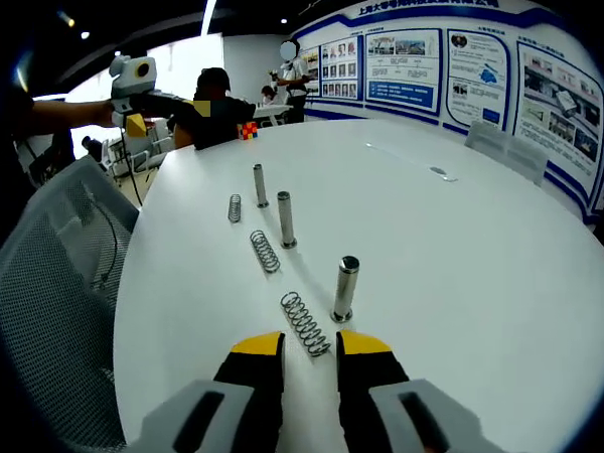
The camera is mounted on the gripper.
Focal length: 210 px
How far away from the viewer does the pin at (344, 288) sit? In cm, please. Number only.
12.2
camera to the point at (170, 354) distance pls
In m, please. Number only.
0.118
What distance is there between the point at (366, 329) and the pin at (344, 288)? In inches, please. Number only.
1.8
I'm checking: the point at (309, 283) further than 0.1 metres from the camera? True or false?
True
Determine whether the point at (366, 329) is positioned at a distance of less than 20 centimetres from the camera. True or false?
True
